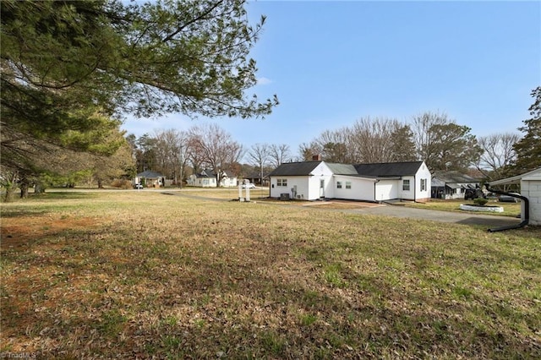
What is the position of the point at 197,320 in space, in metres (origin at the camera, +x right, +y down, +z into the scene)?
(-0.92, 1.76, 3.37)

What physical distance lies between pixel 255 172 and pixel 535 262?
210 feet

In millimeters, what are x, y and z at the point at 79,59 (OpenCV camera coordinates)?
(-2556, -1615, 3604)

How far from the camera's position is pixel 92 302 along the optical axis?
12.5 ft

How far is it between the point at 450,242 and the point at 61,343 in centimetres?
868

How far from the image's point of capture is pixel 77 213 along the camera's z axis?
1273 cm

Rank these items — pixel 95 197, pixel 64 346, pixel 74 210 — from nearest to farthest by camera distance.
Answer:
1. pixel 64 346
2. pixel 74 210
3. pixel 95 197

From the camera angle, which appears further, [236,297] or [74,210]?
[74,210]

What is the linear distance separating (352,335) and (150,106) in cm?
535

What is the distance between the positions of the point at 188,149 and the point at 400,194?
41338 millimetres

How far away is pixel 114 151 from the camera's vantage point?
10.8 m

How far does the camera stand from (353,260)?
227 inches

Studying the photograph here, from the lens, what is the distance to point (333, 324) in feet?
10.9

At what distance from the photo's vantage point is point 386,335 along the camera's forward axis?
3.09m

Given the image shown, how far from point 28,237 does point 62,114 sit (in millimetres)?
4445

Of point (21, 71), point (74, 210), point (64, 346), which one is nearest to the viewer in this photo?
point (64, 346)

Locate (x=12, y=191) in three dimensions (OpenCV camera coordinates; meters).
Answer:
(-16.29, 0.72, 16.95)

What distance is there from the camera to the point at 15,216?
11164 millimetres

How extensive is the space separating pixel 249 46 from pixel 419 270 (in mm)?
5230

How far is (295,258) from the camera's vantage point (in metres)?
5.99

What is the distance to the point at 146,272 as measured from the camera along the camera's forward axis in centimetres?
500

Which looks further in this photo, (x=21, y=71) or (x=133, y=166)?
(x=133, y=166)

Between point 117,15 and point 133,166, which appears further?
point 133,166
